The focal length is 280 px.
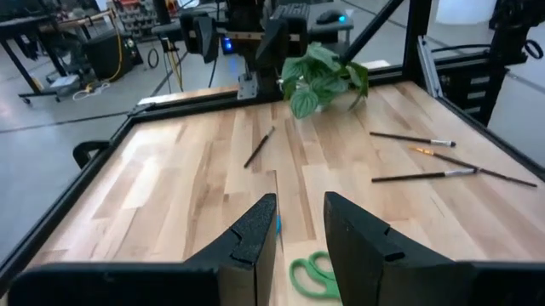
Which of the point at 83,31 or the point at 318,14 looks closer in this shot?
the point at 318,14

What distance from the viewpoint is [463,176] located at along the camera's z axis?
0.40m

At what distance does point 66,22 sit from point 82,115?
1398 mm

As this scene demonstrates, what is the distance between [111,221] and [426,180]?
0.49m

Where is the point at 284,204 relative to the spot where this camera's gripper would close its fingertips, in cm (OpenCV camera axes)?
(0.5, 5.3, 29.9)

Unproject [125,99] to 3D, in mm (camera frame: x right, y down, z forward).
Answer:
(-1827, -682, 3354)

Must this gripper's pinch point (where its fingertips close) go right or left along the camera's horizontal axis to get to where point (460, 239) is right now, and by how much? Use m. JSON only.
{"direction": "right", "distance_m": 0.208}

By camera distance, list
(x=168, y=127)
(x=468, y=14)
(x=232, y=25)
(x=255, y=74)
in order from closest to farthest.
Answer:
(x=232, y=25) → (x=168, y=127) → (x=255, y=74) → (x=468, y=14)

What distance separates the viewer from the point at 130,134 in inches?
26.59

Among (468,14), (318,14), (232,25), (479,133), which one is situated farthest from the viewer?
(468,14)

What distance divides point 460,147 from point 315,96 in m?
0.27

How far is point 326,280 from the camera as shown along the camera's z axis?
299 millimetres

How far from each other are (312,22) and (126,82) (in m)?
3.66

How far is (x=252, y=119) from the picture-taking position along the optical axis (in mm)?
646

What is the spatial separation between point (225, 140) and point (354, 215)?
52.0cm

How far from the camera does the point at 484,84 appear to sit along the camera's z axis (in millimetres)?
699

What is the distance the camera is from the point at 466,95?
0.71 meters

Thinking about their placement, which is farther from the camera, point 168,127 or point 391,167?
point 168,127

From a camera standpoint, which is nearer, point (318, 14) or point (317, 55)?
point (317, 55)

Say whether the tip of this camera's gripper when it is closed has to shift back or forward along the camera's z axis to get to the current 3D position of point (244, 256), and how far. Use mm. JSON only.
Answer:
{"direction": "back", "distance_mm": 50}

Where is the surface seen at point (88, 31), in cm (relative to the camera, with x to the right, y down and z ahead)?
(-285.7, -191.6, 419.0)

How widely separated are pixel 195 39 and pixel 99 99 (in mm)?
3769

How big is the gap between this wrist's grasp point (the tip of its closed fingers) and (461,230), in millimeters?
315

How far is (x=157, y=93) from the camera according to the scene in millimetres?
3359

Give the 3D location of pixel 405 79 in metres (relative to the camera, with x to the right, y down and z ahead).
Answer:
(0.332, -0.193, 0.695)

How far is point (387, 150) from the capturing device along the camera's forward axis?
18.86 inches

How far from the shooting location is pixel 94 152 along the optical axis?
0.60 m
